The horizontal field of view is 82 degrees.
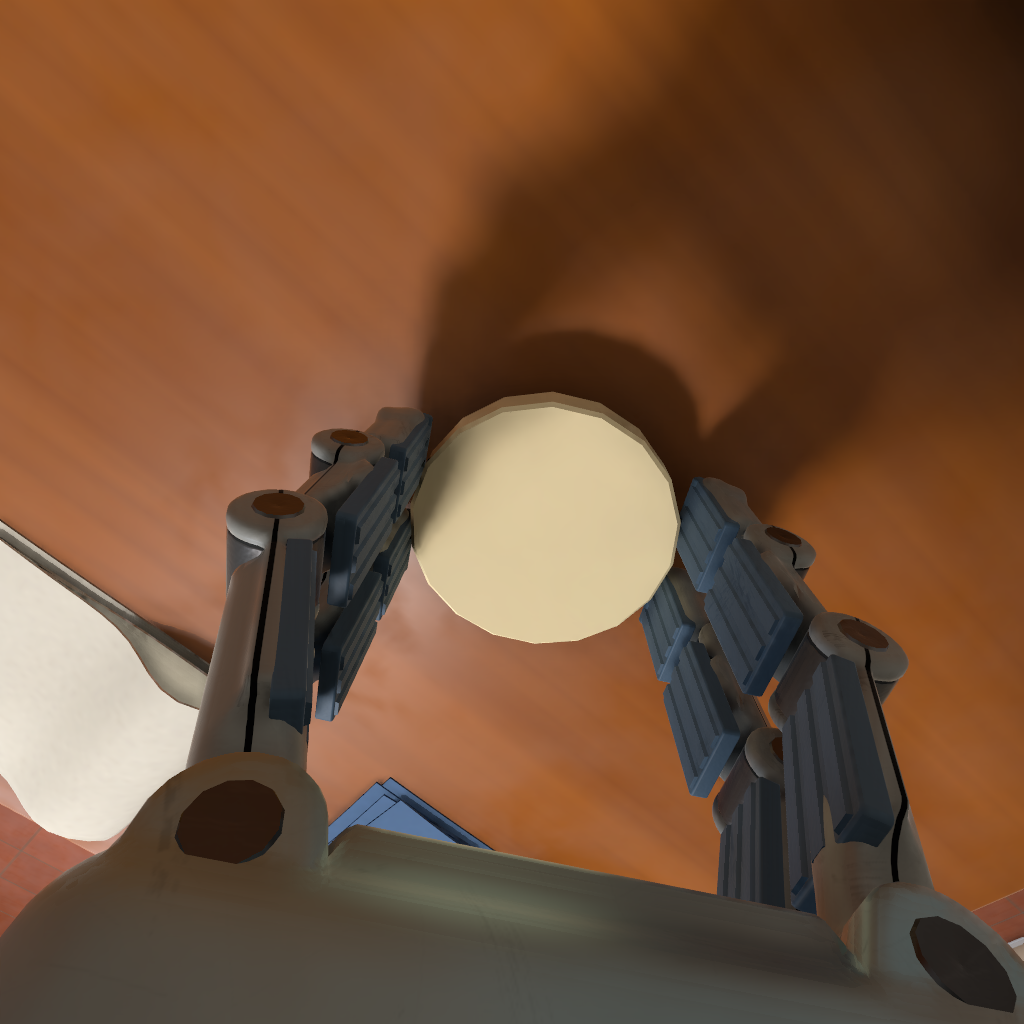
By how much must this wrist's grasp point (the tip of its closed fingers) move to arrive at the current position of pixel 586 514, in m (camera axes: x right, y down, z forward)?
(0.012, -0.010, 0.005)

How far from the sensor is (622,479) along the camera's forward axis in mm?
148

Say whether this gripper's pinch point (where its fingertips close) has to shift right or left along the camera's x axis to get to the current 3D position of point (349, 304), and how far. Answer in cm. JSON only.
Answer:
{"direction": "left", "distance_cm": 5.1}

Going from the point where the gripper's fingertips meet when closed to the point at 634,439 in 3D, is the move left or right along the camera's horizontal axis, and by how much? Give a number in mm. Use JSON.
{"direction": "right", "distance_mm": 22}

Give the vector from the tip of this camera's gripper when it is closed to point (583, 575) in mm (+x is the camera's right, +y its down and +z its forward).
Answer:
(12, 7, 12)

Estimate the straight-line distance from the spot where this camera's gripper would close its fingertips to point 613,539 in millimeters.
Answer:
21

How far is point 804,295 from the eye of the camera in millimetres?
150

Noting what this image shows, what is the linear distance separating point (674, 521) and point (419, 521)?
6.7 cm

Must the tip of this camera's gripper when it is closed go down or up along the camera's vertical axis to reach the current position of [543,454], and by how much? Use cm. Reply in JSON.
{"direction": "up", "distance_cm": 2.5}

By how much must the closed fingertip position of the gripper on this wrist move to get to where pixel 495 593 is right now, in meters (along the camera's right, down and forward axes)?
(-0.012, 0.012, 0.017)

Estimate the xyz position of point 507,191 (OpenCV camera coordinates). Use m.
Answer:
(-0.001, -0.078, 0.144)

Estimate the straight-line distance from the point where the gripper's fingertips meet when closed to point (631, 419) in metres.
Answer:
0.048

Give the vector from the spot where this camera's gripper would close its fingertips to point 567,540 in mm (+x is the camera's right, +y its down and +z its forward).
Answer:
(7, -3, 8)

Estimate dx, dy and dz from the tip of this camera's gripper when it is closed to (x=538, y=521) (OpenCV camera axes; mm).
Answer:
(-1, -8, 6)

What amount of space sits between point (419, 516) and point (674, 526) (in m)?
0.067

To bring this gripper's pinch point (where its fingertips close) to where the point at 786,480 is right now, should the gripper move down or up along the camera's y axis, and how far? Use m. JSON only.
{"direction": "up", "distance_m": 0.020}

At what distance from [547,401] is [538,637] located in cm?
6.9

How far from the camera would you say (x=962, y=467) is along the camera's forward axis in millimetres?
167

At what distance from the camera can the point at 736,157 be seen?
0.138m

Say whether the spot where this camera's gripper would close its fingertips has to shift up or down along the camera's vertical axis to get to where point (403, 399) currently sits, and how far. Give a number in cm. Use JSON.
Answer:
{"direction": "up", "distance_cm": 4.3}
